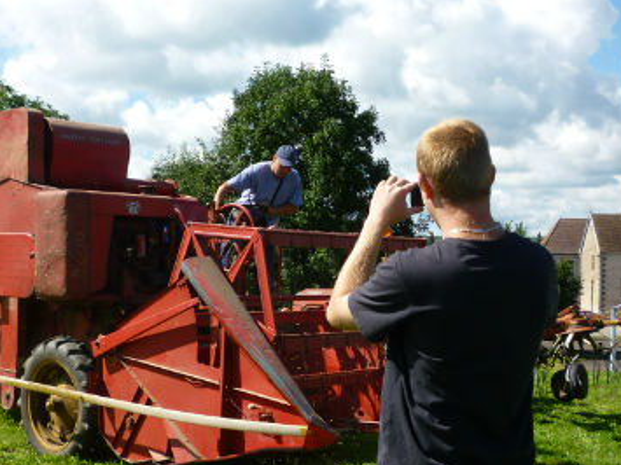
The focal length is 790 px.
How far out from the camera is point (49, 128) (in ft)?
28.5

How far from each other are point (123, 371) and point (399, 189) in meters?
4.77

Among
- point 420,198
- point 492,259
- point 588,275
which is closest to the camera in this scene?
point 492,259

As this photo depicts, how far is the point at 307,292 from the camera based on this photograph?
28.3 feet

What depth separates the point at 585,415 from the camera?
1065 centimetres

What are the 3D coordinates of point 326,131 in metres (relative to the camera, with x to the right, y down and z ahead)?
(0.60, -3.77, 29.85)

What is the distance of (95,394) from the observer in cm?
681

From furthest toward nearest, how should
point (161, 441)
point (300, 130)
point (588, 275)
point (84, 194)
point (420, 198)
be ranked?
point (588, 275), point (300, 130), point (84, 194), point (161, 441), point (420, 198)

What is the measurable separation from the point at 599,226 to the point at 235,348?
64689mm

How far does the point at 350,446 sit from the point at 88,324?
9.81 feet

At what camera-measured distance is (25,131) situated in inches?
330

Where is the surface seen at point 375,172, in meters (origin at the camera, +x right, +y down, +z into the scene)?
(2.54, -2.34, 30.88)

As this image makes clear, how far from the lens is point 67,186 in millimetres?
8742

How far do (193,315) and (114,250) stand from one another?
1974 millimetres

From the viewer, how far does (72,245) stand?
7.36 m

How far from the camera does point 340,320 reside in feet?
7.74

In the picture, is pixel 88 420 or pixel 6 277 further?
pixel 6 277

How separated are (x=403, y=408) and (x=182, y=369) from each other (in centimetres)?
416

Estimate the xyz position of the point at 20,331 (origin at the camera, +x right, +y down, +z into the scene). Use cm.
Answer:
(-307, 105, 842)

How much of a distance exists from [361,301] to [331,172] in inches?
1083

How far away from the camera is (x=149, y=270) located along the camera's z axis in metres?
7.97

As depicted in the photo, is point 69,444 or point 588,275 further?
point 588,275

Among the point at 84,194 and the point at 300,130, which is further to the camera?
the point at 300,130
